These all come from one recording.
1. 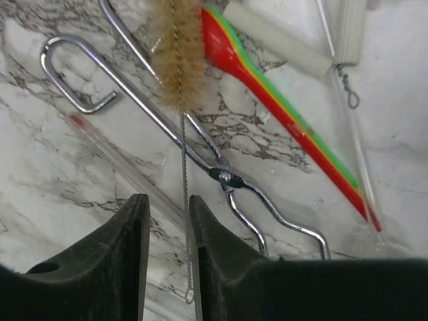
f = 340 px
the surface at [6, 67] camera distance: 184 millimeters
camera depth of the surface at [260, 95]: 171 millimeters
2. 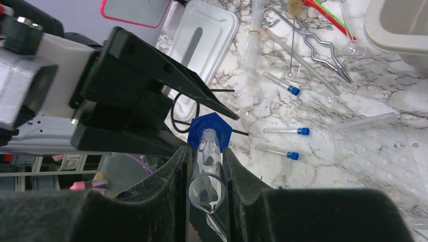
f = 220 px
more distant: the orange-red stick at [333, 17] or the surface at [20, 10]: the orange-red stick at [333, 17]
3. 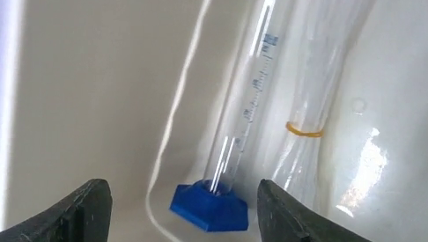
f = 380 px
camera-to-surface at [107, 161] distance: 212 millimeters
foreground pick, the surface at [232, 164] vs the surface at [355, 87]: the surface at [355, 87]
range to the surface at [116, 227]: 236 millimeters
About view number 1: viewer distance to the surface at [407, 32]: 163 millimeters
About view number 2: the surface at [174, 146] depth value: 201 millimeters
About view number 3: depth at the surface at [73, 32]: 159 millimeters
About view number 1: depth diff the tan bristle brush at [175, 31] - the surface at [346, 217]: -34 millimeters
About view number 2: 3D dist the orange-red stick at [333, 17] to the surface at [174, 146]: 337 millimeters
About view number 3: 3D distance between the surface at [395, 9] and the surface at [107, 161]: 170 millimeters
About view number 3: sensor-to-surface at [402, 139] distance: 206 millimeters
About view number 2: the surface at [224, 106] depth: 202 millimeters
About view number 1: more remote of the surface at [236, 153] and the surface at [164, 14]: the surface at [236, 153]
